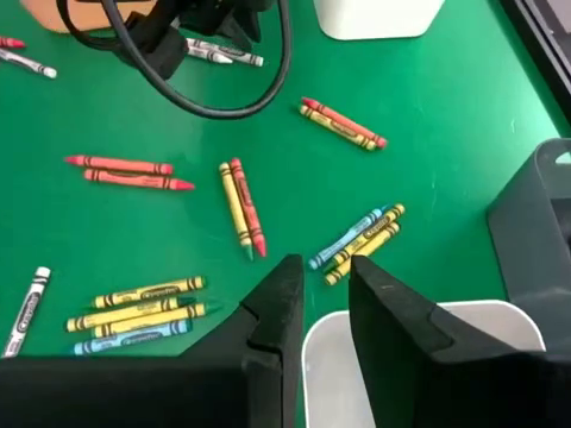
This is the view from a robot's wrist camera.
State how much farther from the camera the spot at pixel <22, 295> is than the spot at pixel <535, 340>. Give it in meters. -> 0.077 m
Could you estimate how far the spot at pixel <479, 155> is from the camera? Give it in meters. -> 0.360 m
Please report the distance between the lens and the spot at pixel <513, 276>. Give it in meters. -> 0.295 m
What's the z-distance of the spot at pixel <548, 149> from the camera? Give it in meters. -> 0.272 m
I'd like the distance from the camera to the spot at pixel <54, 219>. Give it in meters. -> 0.316 m
